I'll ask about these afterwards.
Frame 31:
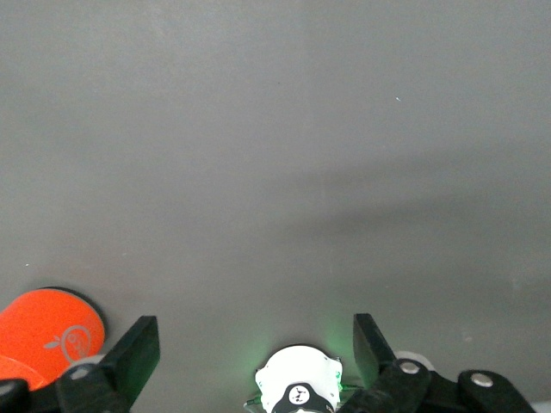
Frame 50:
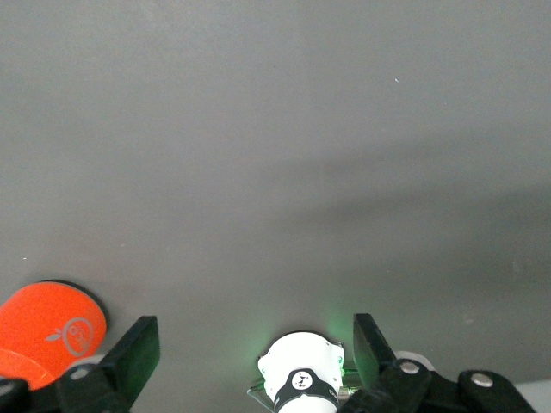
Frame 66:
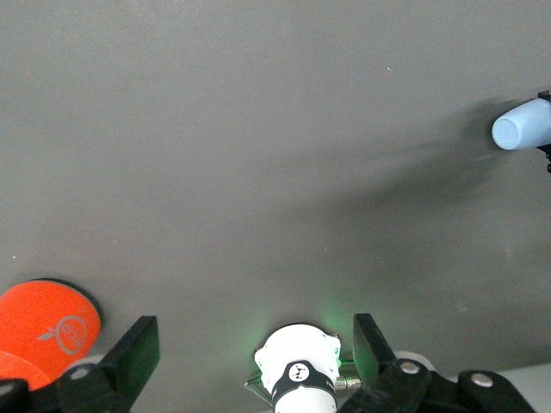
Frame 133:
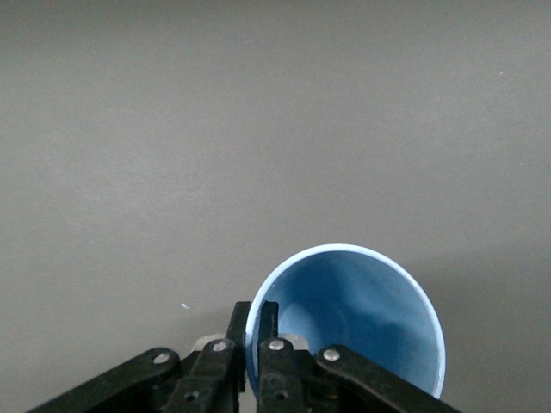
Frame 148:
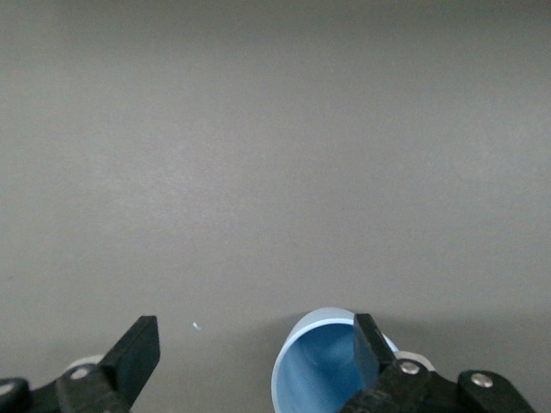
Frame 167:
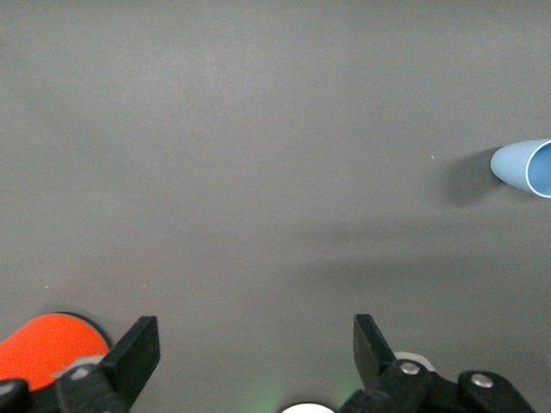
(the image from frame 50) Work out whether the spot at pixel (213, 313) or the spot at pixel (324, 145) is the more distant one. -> the spot at pixel (213, 313)
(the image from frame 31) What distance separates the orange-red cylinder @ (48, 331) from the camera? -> ~52.7 cm
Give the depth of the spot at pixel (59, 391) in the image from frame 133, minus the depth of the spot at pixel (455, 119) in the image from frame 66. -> -24.7 cm
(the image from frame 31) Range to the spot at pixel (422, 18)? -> ~49.1 cm
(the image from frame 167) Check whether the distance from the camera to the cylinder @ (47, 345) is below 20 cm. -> no
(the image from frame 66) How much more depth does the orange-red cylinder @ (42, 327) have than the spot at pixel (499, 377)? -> ~41.5 cm
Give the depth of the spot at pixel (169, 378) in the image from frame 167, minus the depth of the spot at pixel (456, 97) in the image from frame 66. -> 11.6 cm
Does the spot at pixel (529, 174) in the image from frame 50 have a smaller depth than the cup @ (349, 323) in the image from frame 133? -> no
